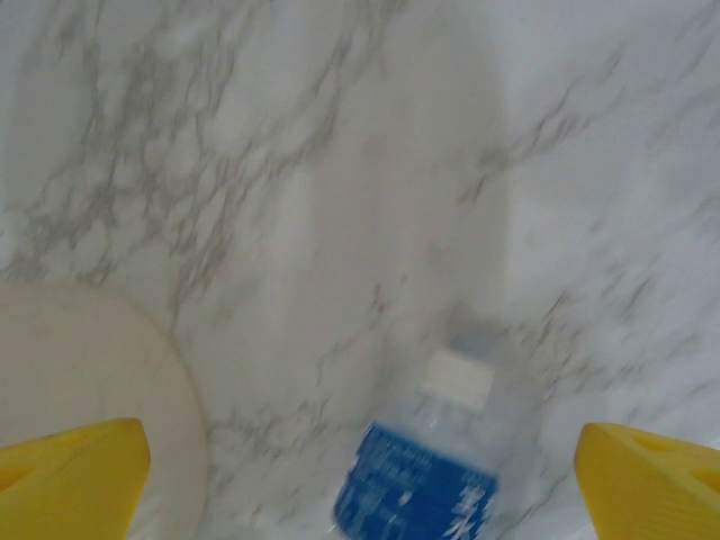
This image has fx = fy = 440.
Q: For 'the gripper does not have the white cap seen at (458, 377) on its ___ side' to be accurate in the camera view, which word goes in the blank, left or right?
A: left
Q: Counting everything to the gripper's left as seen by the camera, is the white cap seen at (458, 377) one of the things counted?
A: no
